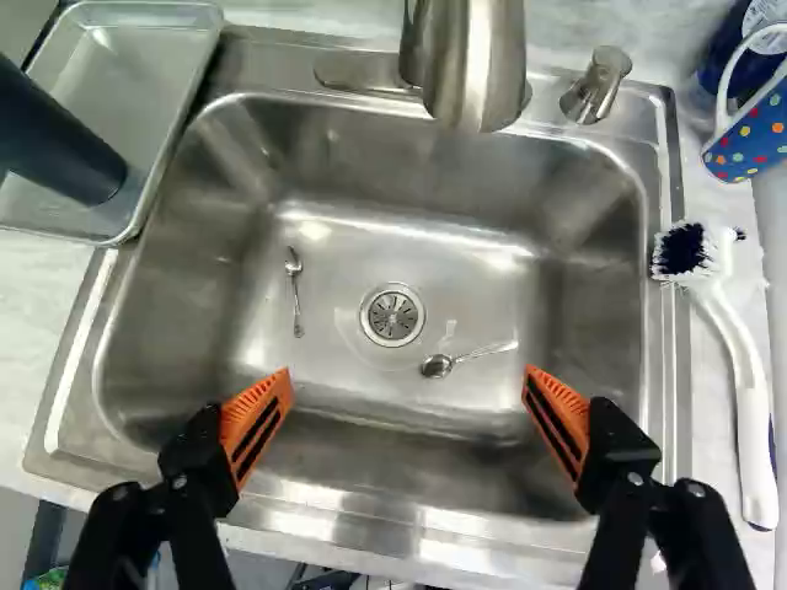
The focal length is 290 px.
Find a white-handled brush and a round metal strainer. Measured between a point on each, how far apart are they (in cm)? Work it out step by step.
White-handled brush: at (738, 381), depth ≈ 26.7 cm
Round metal strainer: at (394, 315), depth ≈ 51.5 cm
Offset in the image plane ≈ 33.7 cm
Depth offset = 51.5 − 26.7 = 24.8 cm
Distance = √(offset in the image plane² + depth offset²) = √(33.7² + 24.8²) = 41.8 cm
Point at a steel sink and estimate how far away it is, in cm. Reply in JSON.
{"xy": [492, 289], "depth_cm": 51.8}
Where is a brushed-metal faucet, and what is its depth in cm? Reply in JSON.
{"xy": [474, 62], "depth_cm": 13.2}
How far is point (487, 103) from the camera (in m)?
0.140
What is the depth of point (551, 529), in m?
0.257
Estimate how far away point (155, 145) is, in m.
0.335
